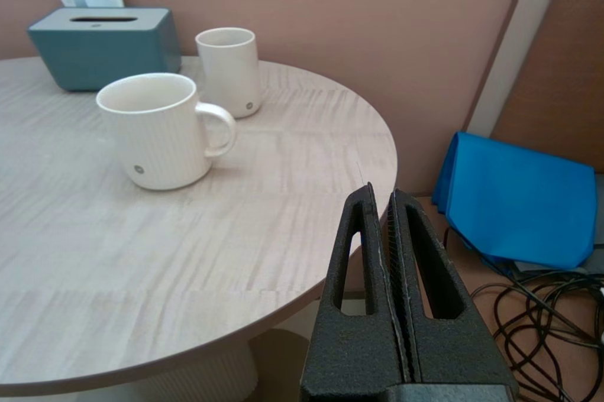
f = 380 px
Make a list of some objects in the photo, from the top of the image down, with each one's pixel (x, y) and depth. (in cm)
- teal tissue box: [82, 49]; 53.5 cm
- white ribbed mug: [161, 143]; 37.7 cm
- blue bag: [512, 202]; 72.9 cm

